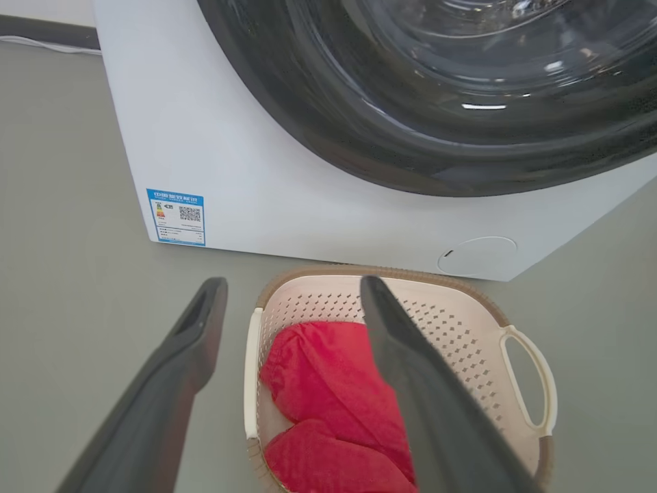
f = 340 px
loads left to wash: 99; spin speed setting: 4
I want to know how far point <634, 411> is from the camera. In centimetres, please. about 54.7 centimetres
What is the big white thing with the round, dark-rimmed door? A front-loading washing machine
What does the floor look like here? It is a plain, smooth grey floor.
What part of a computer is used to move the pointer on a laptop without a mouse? The touchpad
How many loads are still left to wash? 99 loads
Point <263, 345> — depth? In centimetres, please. about 39.2 centimetres
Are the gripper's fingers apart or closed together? The gripper is open, with its two fingers apart.
